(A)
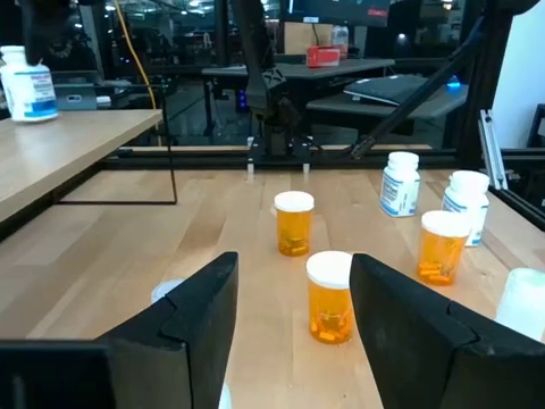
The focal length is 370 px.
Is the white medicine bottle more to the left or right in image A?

right

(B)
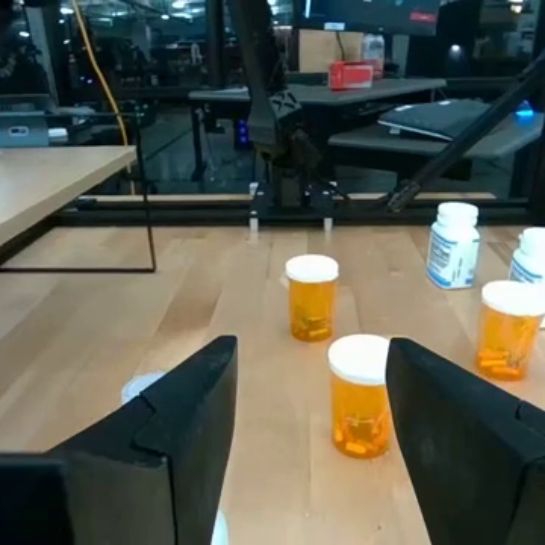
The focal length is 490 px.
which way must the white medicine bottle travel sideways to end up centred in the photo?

left

